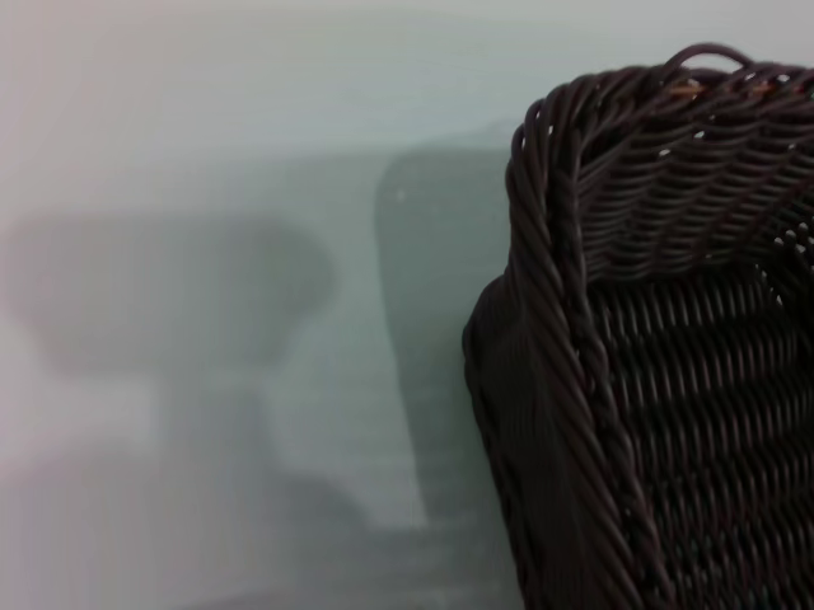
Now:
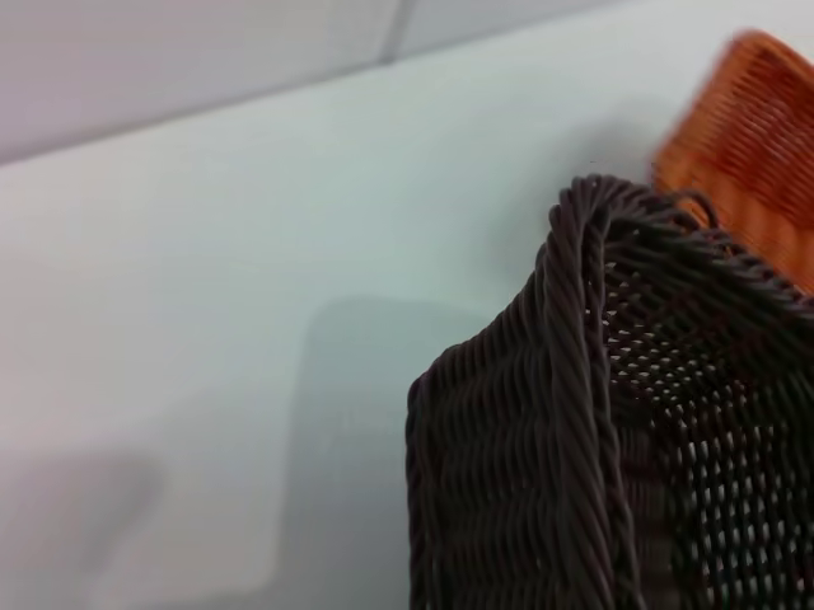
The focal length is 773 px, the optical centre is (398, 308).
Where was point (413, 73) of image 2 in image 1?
out of view
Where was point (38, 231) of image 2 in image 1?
out of view
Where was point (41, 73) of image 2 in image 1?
out of view
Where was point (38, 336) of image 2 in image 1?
[153, 63]
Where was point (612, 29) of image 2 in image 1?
out of view
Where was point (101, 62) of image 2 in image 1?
out of view
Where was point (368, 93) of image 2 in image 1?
out of view
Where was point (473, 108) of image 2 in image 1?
out of view
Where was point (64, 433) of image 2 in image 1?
[145, 184]
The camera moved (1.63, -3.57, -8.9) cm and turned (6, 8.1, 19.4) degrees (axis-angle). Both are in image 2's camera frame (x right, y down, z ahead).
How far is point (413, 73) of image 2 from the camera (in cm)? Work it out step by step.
Same point in image 1: out of view, so can't triangulate
Depth ≈ 57.3 cm
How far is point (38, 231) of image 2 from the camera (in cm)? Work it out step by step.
Same point in image 1: out of view, so can't triangulate
Depth ≈ 42.5 cm
